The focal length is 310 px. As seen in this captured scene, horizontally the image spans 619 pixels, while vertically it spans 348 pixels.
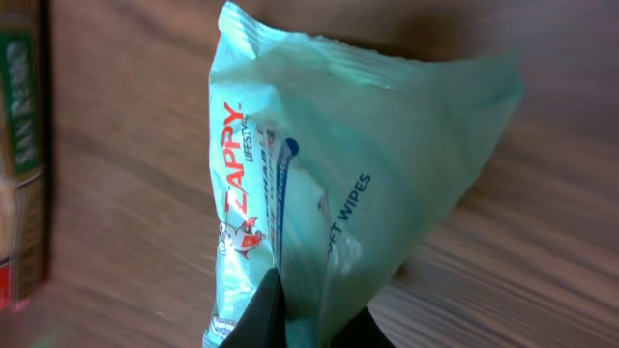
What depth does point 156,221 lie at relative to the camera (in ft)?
0.510

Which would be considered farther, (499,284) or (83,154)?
(83,154)

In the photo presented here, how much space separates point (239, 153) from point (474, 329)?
10.7cm

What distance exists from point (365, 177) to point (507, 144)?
0.158 feet

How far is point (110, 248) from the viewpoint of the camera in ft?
0.573

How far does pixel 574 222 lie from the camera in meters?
0.094

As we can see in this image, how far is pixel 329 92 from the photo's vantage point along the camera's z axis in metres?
0.090

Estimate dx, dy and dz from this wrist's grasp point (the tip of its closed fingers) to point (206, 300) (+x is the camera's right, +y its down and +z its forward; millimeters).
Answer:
(-51, 31, 66)

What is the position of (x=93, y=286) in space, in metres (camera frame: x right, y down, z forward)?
(-0.132, 0.071, 0.192)

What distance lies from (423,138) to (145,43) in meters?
0.114

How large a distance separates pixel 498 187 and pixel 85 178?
0.189 m

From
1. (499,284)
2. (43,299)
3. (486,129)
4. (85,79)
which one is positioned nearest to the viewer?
(486,129)

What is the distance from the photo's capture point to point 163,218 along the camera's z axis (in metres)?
0.153

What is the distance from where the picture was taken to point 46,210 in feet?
0.598

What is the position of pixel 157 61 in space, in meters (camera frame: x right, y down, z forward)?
(-0.061, -0.045, 0.127)

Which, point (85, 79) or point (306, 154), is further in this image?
point (85, 79)

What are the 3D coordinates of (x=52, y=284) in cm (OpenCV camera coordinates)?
(-17.0, 7.5, 20.7)

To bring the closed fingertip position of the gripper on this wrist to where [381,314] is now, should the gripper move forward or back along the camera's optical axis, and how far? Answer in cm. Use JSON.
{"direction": "forward", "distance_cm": 3.3}

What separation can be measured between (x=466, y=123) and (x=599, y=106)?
1.51 inches

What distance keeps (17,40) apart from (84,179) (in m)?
0.068

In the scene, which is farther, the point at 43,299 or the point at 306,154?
the point at 43,299

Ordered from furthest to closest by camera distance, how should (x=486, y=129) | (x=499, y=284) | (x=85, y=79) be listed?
(x=85, y=79), (x=499, y=284), (x=486, y=129)

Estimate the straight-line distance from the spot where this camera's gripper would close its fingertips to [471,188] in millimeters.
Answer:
61

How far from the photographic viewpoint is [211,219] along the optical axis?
0.143 metres

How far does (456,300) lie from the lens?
11.5 centimetres

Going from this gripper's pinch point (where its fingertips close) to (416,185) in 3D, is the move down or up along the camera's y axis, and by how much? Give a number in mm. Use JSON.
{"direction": "up", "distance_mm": 32}

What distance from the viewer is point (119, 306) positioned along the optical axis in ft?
0.620
